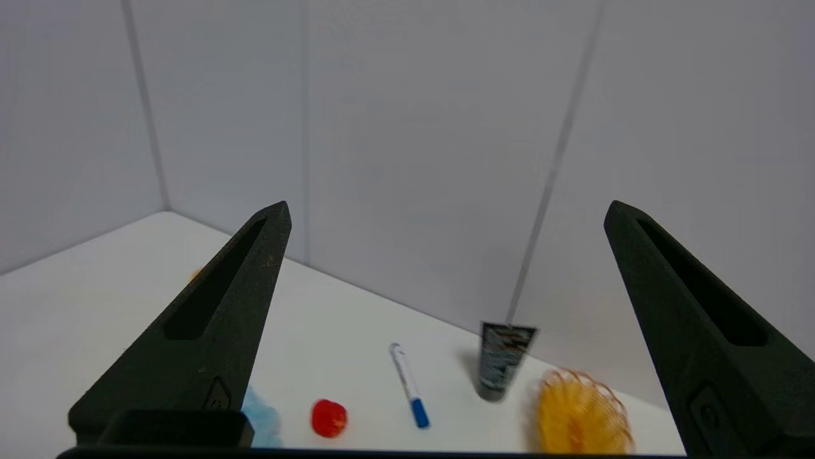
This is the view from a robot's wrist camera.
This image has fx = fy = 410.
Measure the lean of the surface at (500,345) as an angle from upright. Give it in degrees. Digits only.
10

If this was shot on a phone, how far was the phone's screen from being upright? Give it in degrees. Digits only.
30

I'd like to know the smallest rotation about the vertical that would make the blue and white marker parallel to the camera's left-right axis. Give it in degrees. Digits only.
73

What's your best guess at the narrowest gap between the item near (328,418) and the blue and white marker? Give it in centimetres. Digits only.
9

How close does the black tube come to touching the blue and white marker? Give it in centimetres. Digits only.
8

